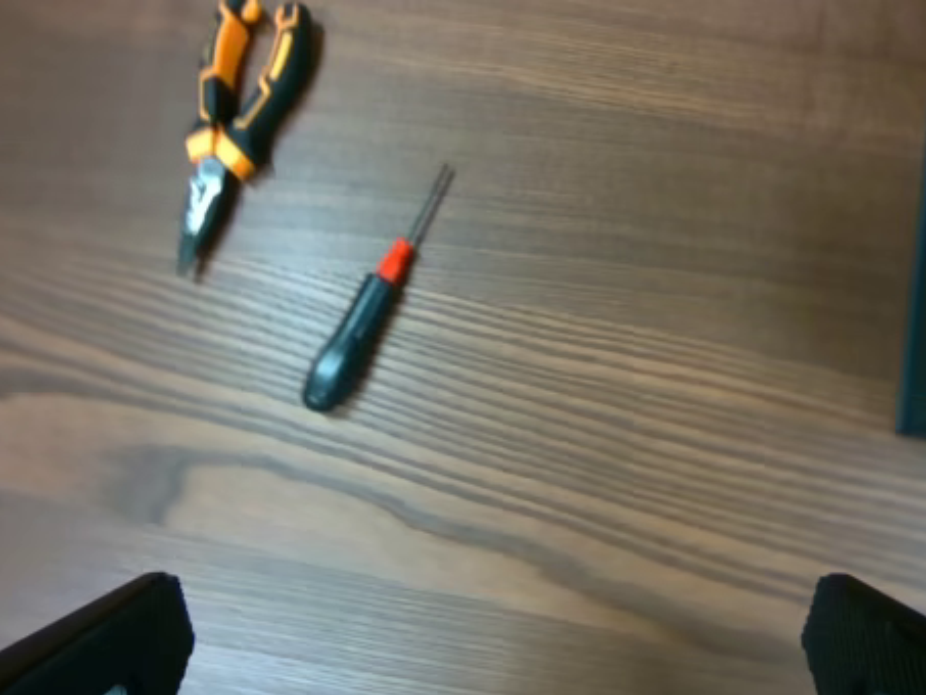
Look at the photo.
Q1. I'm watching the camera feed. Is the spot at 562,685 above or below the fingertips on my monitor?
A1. Below.

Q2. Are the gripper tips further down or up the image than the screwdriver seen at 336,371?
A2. Down.

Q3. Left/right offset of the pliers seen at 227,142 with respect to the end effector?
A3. Left: 14.7 centimetres.

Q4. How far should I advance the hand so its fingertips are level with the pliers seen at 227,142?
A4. Around 29.9 centimetres.

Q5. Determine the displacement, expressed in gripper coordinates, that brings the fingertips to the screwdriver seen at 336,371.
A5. Left: 8.3 centimetres, down: 7.5 centimetres, forward: 22.7 centimetres.

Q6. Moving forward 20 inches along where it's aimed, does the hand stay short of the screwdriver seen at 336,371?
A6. No.

